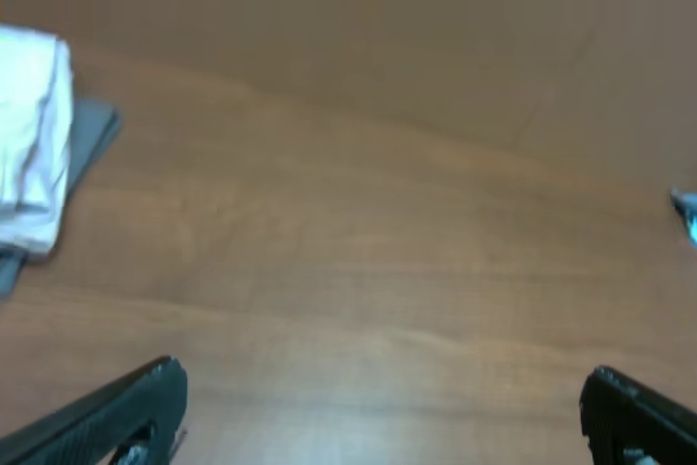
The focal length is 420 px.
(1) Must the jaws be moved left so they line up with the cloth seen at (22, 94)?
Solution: yes
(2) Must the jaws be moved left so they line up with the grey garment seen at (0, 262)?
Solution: yes
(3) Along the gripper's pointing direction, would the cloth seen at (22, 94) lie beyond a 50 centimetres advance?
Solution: no
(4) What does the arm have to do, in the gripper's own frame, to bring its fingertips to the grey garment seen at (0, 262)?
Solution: left: 28.9 centimetres, down: 8.4 centimetres and forward: 19.8 centimetres
